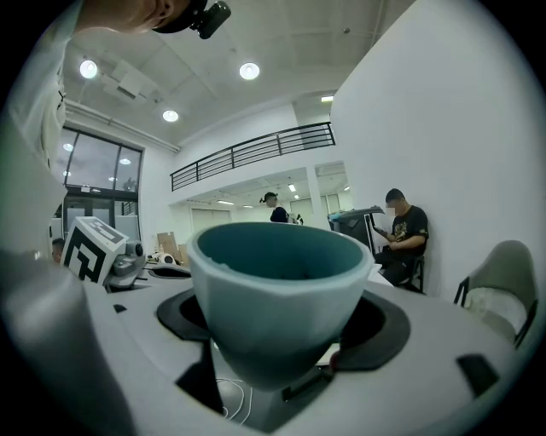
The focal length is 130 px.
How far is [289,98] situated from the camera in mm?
3210

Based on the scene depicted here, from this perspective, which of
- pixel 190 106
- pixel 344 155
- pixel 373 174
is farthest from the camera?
pixel 190 106

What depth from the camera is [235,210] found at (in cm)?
676.3

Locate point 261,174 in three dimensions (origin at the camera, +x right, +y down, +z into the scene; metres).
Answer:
(-0.361, -1.115, 3.363)

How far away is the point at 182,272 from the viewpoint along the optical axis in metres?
0.157

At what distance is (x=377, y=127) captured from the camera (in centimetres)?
121.3

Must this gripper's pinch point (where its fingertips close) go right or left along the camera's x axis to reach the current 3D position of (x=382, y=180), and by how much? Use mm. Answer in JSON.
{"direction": "right", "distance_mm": 1468}

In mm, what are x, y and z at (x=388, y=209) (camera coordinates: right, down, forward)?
(1156, -57, 1061)

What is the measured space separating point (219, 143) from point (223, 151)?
456mm

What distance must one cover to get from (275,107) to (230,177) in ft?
9.002

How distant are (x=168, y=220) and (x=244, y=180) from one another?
3.611 meters

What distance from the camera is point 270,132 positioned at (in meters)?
3.445

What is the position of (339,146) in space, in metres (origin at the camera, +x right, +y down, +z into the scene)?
(1.585, -1.719, 2.767)

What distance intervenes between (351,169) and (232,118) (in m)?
4.112

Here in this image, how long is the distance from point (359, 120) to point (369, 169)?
0.822 meters

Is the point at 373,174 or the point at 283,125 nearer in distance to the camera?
the point at 373,174

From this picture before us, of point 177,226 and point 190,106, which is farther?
point 177,226

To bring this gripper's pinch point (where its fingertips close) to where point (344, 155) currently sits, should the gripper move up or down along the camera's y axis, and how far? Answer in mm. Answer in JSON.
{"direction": "up", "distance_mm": 1444}

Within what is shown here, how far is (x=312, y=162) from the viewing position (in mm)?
2974

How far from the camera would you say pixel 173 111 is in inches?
108.52

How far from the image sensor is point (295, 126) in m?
3.270

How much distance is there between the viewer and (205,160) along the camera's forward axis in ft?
13.088

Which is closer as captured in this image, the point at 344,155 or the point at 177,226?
the point at 344,155

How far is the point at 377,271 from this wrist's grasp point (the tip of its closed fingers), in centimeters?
78.6

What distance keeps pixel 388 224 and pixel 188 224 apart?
651.2 centimetres

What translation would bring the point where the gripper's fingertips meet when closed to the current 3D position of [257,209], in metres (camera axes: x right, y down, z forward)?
(-0.888, -0.336, 6.363)

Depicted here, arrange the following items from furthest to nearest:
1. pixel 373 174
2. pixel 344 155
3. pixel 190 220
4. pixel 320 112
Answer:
pixel 190 220 → pixel 320 112 → pixel 344 155 → pixel 373 174
